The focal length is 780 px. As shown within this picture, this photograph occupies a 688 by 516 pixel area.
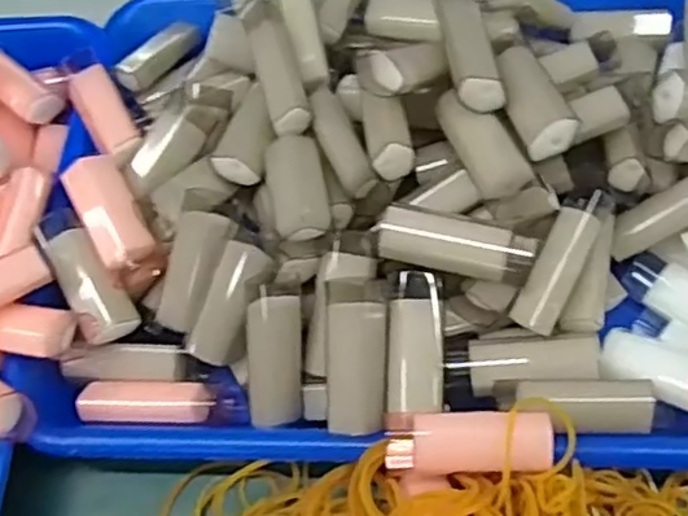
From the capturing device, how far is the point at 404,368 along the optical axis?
0.302m

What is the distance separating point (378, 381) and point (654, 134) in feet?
0.519

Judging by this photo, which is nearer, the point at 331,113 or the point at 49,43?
the point at 331,113

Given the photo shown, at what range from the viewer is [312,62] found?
0.352m

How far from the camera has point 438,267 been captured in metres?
0.310

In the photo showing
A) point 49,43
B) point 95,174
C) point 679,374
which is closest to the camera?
point 679,374

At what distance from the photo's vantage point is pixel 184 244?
1.075 feet

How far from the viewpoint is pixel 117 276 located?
34.1cm

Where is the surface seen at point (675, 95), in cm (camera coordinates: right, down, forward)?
(13.7, -6.7, 31.5)

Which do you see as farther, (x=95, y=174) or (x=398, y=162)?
(x=95, y=174)

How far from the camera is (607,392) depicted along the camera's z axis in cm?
29.5

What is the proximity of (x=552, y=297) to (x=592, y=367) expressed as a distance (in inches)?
1.34

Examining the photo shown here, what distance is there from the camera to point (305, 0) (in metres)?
0.359

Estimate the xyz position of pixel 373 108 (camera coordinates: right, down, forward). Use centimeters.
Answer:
(1.2, -6.1, 31.8)

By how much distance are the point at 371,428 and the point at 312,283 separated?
0.062m

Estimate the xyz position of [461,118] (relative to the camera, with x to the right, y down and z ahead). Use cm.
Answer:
(4.7, -5.5, 30.5)

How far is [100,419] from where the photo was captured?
0.328 metres

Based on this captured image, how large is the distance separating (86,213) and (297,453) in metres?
0.138

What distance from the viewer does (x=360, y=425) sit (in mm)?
300

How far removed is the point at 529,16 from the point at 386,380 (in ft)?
0.602

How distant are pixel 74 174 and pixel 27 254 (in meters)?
0.042

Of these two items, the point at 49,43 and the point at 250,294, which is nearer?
the point at 250,294

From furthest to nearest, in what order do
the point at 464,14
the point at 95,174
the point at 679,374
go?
the point at 95,174, the point at 464,14, the point at 679,374
